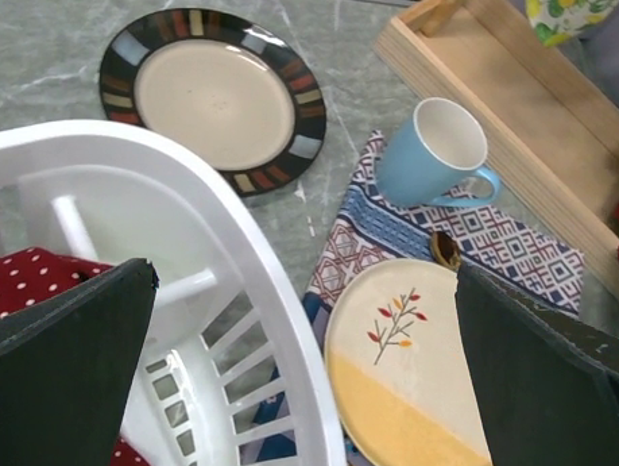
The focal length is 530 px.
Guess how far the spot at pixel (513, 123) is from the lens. 706 millimeters
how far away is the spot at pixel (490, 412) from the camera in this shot 118 millimeters
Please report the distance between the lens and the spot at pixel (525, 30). 748 millimeters
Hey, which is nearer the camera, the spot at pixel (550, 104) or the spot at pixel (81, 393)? The spot at pixel (81, 393)
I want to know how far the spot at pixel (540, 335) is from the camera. 92 millimeters
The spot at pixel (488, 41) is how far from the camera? 769 millimeters
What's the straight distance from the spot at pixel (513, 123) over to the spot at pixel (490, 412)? 662 millimeters
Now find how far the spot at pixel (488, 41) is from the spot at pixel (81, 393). 798 millimeters
